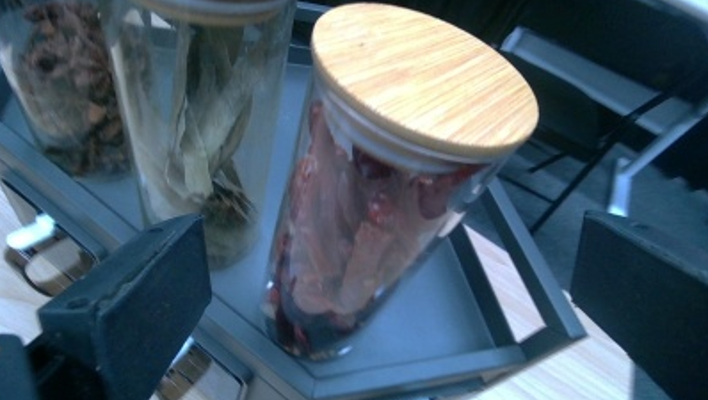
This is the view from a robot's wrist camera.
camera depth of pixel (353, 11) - 12 cm
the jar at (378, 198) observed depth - 11 cm
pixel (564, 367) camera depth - 39 cm
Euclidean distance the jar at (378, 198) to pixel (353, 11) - 6 cm
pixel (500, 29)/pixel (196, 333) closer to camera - pixel (196, 333)
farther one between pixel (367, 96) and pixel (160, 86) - pixel (160, 86)
